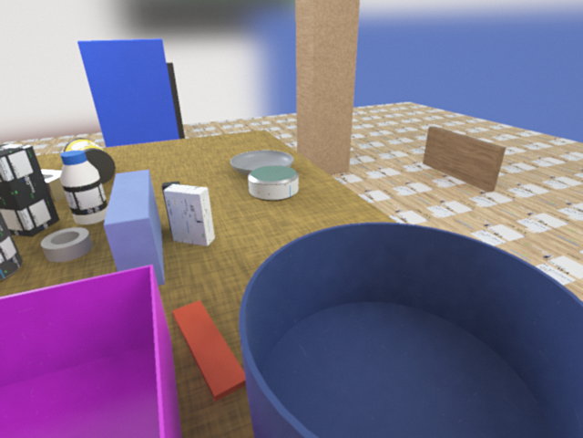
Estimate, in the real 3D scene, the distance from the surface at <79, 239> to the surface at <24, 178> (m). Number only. 0.123
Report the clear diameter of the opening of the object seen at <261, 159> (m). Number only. 0.122
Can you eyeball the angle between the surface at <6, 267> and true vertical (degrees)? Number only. 0
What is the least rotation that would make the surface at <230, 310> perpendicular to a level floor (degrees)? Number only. 90
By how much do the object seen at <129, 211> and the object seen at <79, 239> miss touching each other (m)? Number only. 0.045
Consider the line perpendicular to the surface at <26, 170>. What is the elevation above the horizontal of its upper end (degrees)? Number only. 0
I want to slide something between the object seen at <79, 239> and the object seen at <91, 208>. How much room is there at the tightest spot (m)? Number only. 0.045
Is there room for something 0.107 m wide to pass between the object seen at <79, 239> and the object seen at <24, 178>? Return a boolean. false
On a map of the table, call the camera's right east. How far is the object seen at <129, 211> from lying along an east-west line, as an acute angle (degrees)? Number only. 70
